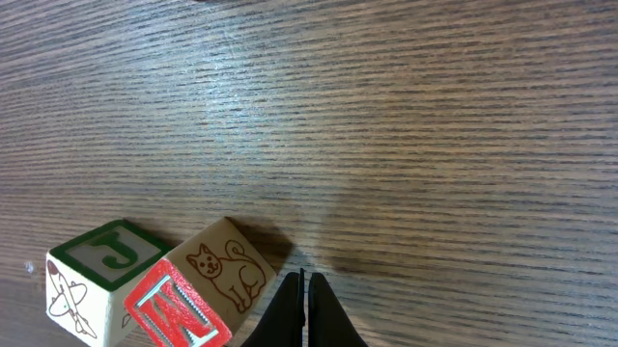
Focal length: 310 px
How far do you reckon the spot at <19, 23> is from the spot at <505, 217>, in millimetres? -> 184mm
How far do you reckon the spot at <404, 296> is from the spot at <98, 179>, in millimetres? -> 128mm
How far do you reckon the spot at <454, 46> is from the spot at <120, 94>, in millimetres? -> 112mm
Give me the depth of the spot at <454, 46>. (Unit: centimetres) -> 7.6cm
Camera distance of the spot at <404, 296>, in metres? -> 0.098m
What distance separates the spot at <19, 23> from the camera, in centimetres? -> 12.2cm
